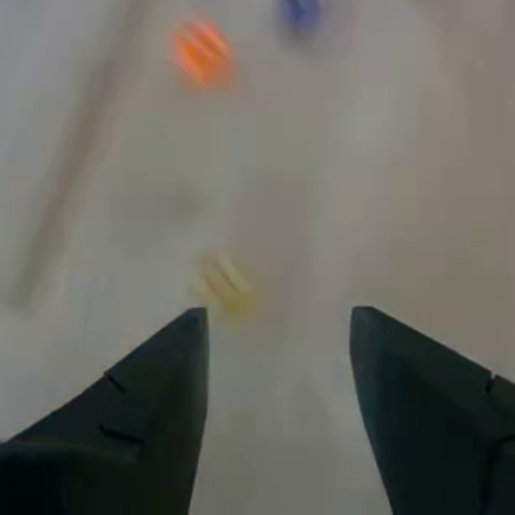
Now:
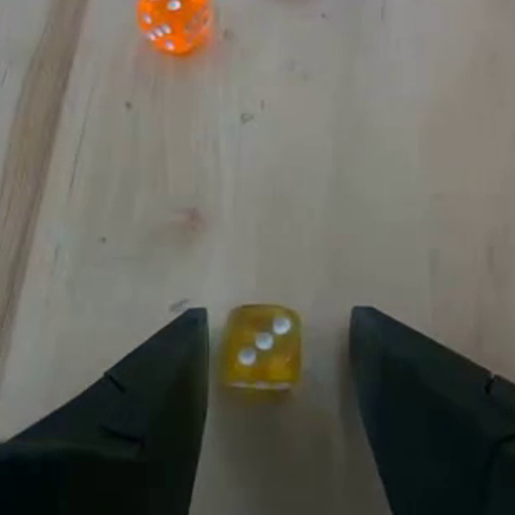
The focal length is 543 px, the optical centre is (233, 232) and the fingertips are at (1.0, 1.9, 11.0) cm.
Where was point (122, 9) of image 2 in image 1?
[165, 44]
